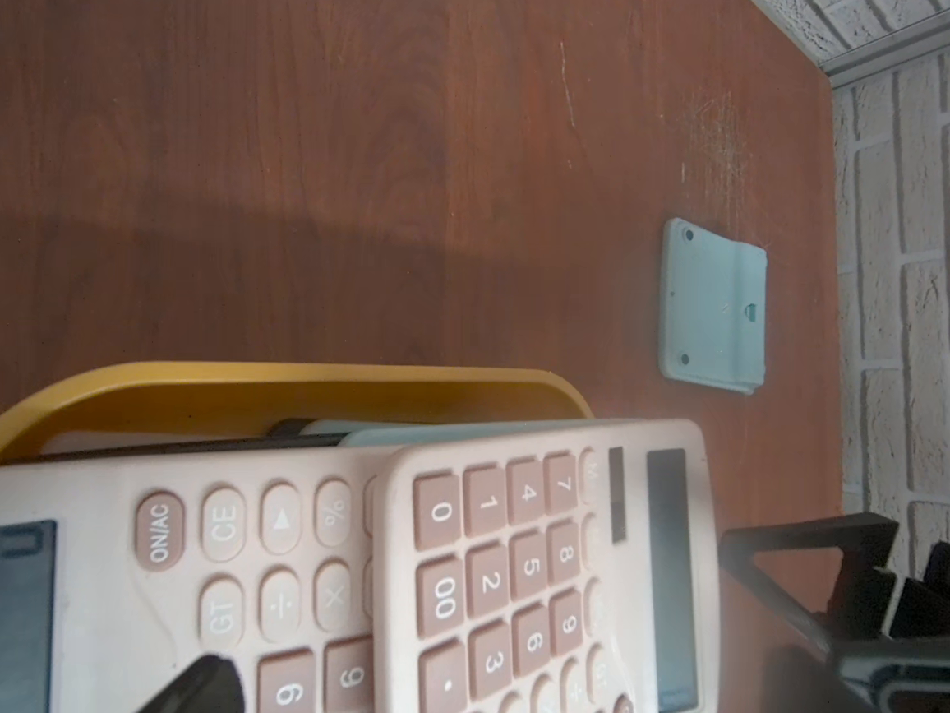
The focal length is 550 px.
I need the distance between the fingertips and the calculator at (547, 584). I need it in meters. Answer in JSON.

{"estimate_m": 0.084}

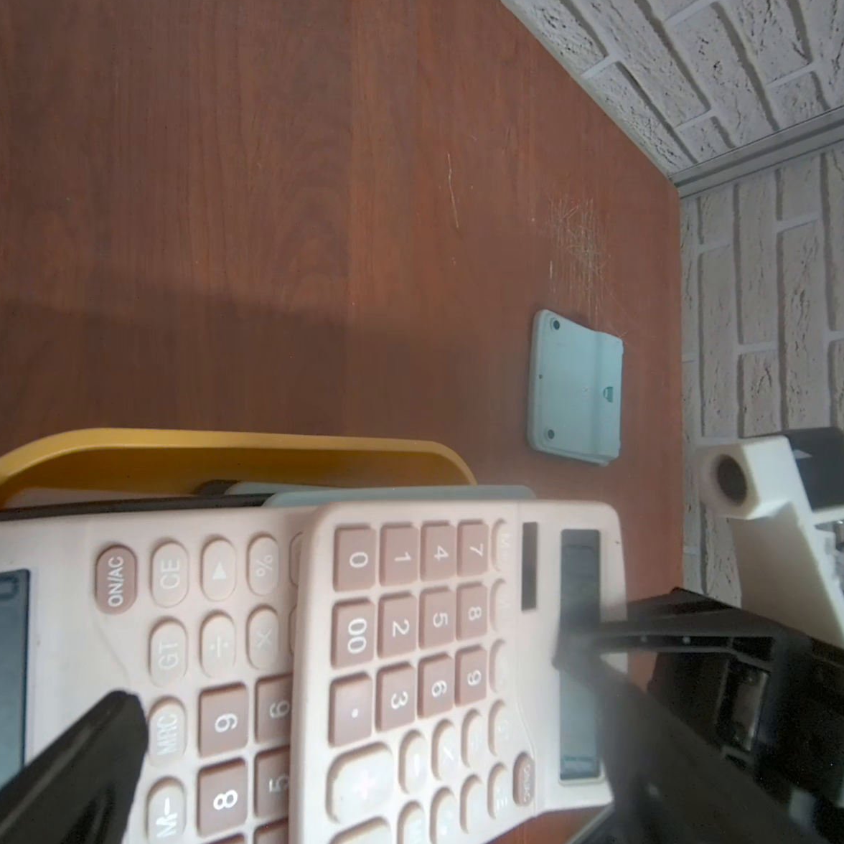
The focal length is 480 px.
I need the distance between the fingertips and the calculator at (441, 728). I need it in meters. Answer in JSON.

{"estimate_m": 0.092}

